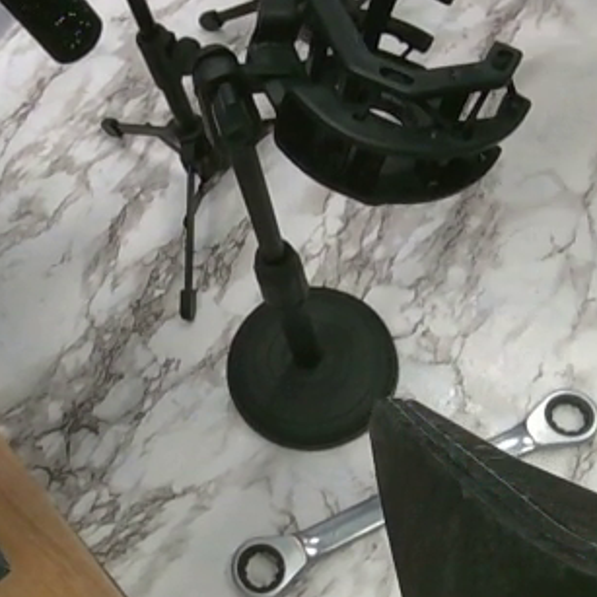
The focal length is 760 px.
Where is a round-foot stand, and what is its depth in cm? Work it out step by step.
Location: (310, 411)
Opposite edges: (232, 397), (393, 345)
Size in the image = √((393 - 232)² + (397 - 345)²) = 169 px
True size ≈ 10.8 cm
Distance = focal length × true size / size in the image = 760 × 10.8 / 169 = 48.6 cm
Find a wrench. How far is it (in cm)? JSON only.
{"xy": [267, 562], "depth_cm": 45.5}
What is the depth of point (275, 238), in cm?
35.5
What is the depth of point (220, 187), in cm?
58.1
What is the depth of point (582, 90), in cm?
53.4
